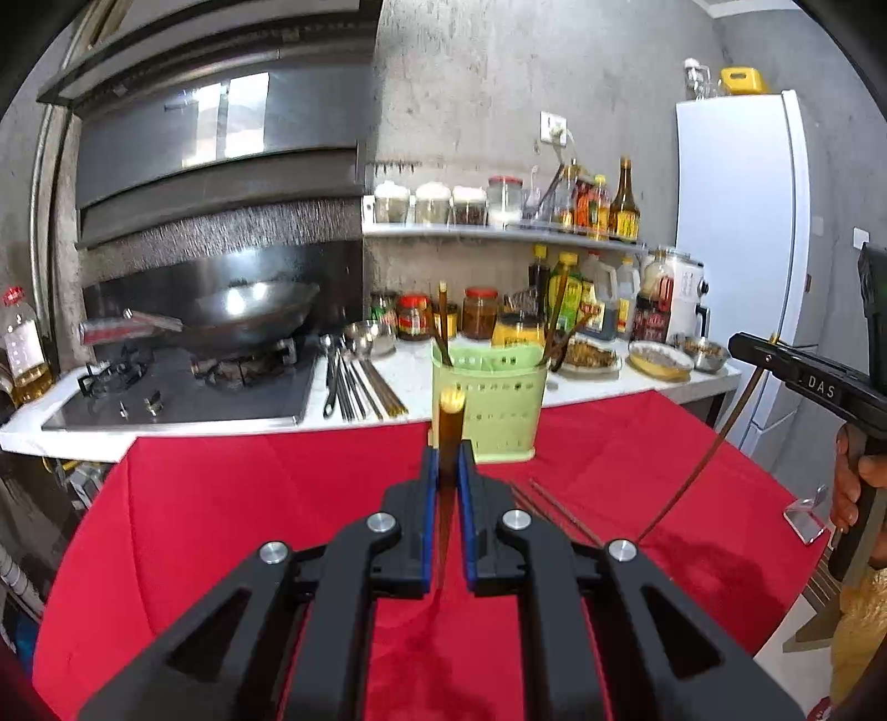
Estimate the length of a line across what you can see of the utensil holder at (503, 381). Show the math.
Physical span ~ 15.1 cm
Edges: (489, 348), (489, 462)
Span in pixels = 462 - 348 = 114 px
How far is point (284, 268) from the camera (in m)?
0.759
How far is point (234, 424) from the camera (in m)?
0.460
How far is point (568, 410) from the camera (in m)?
0.549
